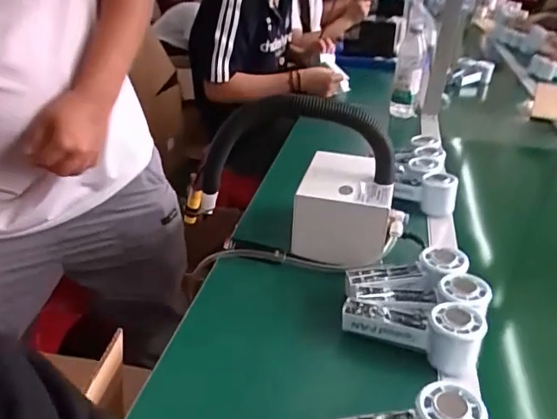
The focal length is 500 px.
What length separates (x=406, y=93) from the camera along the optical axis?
1.22m

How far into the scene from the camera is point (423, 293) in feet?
1.96

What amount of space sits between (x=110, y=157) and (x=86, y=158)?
0.25m

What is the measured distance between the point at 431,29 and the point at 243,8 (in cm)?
52.1

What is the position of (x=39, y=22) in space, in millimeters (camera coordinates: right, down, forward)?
(-314, -245, 662)

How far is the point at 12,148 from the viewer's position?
71.8cm

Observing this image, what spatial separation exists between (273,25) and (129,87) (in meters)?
0.69

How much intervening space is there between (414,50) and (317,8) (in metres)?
1.02

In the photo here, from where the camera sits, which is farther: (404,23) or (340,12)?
(340,12)

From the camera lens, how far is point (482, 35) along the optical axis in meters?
2.62

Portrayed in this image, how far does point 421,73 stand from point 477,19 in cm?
157.8

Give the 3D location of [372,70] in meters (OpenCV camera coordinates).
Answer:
(0.289, -0.427, 1.552)

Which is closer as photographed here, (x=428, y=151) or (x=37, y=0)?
(x=37, y=0)

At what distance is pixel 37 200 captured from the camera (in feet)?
2.60

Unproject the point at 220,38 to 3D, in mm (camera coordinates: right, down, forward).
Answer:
(-161, -470, 1388)

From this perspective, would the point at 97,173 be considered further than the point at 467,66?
No

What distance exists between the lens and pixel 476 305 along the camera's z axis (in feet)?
1.83

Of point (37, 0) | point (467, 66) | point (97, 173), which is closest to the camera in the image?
point (37, 0)

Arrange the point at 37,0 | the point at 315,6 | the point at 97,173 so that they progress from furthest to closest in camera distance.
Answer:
1. the point at 315,6
2. the point at 97,173
3. the point at 37,0

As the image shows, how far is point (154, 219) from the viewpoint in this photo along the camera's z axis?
0.97 metres

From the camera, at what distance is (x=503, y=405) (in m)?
1.38

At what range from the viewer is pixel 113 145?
0.97 meters

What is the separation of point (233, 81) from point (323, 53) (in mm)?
316
